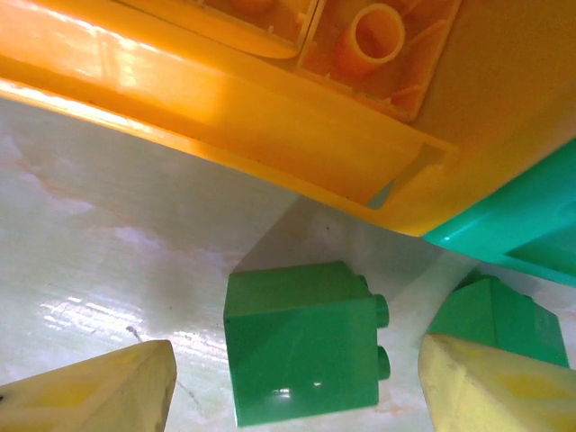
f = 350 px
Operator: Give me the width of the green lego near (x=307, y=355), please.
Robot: 3.7 centimeters.
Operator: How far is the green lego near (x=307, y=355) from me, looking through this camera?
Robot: 8.7 centimeters.
